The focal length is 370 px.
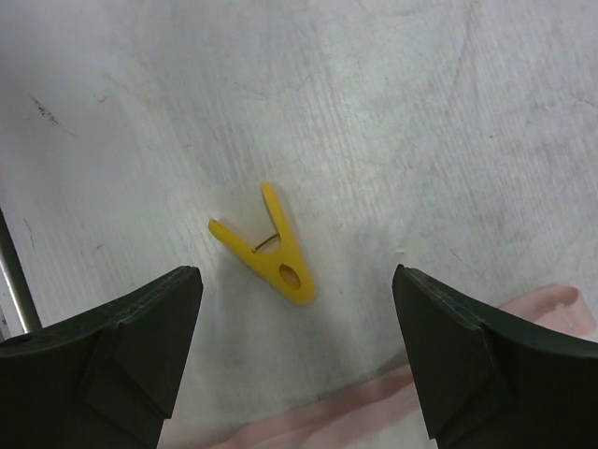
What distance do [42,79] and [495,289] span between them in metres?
0.25

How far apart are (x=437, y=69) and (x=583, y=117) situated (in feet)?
0.24

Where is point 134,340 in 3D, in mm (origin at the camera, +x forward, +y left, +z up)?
(93, 42, -30)

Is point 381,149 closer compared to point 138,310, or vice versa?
point 138,310

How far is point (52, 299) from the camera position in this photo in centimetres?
18.3

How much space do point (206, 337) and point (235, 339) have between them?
0.59 inches

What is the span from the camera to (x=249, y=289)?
0.18 meters

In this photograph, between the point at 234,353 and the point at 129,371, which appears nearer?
the point at 129,371

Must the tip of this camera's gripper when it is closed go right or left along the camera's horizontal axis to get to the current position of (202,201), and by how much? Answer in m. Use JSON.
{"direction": "left", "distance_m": 0.044}

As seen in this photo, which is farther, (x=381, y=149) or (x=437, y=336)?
(x=381, y=149)

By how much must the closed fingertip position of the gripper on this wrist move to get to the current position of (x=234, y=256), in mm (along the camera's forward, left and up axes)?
(32, 28, 2)

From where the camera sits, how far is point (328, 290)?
0.592 ft

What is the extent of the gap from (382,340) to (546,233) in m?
0.10

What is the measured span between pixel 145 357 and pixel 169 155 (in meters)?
0.11

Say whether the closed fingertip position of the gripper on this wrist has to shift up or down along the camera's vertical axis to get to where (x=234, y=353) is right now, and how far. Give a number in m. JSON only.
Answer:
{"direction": "down", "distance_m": 0.046}

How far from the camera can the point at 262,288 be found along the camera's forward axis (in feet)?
0.59

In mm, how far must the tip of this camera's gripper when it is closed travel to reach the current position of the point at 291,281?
24

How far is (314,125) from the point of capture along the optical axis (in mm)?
179

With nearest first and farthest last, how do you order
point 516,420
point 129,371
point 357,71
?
1. point 516,420
2. point 129,371
3. point 357,71

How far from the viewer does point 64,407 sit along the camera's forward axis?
66 millimetres

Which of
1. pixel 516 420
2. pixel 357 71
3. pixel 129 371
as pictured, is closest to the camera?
pixel 516 420

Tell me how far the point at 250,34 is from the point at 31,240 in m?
0.15

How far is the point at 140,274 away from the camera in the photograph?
0.597ft

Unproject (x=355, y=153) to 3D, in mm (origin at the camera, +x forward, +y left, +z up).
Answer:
(179, -28, 34)

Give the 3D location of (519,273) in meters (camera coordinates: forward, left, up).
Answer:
(0.178, -0.108, -0.025)

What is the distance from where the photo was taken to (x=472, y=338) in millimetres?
81

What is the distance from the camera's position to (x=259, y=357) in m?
0.18
